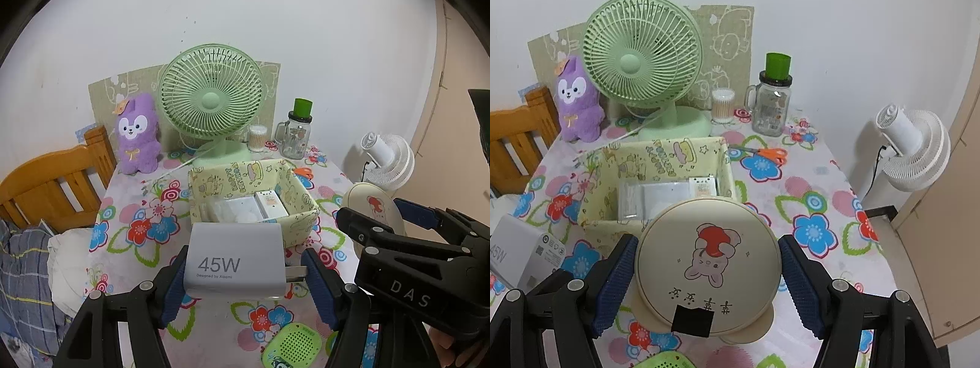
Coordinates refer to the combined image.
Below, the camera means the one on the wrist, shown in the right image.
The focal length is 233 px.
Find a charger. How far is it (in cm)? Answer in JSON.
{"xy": [521, 252], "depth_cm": 9.8}
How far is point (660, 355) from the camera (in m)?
0.214
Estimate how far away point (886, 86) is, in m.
0.568
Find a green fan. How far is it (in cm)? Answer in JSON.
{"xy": [642, 67], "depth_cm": 31.8}
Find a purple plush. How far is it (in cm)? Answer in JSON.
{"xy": [578, 101], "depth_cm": 46.6}
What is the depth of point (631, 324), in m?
0.245
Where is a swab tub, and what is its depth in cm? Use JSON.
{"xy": [723, 104], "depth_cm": 52.6}
